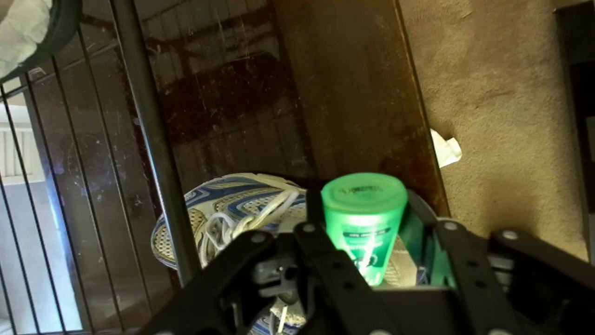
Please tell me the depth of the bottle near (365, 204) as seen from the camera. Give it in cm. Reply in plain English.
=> 15.0 centimetres.
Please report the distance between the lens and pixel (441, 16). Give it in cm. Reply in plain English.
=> The depth is 101.6 centimetres.
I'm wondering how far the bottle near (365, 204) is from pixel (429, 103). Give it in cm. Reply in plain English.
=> That's roughly 98.2 centimetres.
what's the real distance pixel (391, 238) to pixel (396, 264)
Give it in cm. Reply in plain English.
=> approx 6.0 centimetres
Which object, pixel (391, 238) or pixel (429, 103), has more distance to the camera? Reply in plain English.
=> Pixel (429, 103), by depth.
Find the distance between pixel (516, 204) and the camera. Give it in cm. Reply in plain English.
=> Looks like 97.9 centimetres.
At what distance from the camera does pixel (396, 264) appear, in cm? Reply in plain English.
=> 20.9 centimetres.
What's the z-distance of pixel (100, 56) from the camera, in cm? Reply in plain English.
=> Estimated at 42.3 centimetres.
